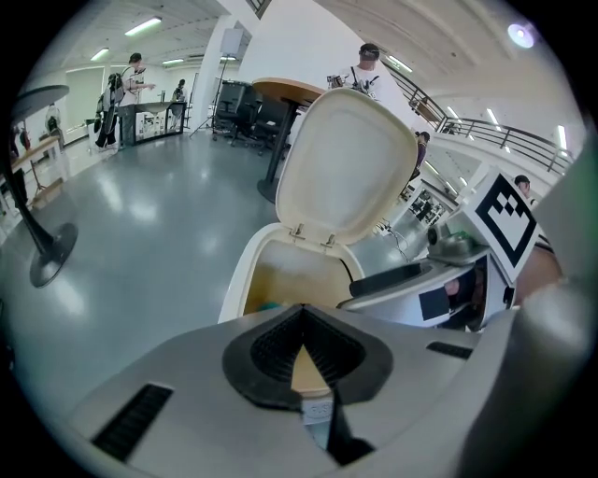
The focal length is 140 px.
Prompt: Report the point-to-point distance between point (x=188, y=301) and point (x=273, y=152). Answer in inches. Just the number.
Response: 47.8

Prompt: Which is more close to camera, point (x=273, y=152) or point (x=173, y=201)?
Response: point (x=173, y=201)

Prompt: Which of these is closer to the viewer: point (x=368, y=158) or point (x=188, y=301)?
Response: point (x=368, y=158)

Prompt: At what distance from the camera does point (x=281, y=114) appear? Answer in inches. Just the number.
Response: 69.6

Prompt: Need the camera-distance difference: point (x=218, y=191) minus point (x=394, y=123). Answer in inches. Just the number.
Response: 31.1

